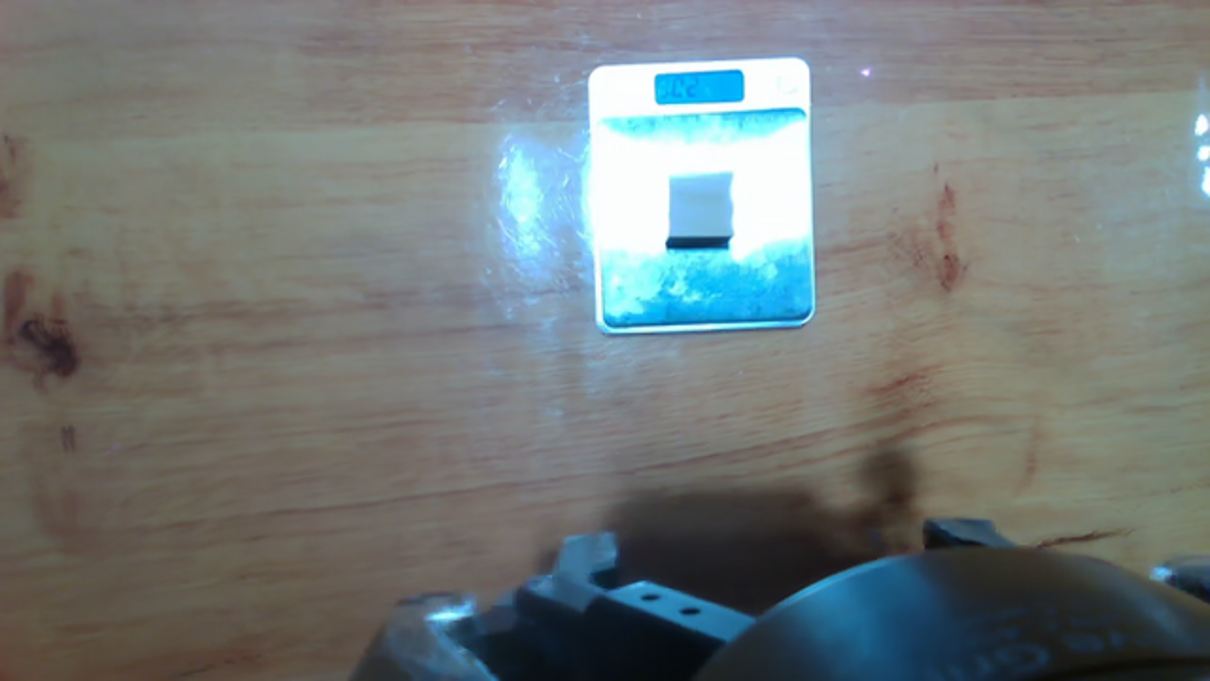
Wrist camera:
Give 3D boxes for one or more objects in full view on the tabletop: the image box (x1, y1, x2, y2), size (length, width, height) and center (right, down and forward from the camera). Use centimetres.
1. digital scale: [586, 59, 815, 333]; [12.8, 10.7, 4.1]; [4.6, -6.9, 40.3] cm

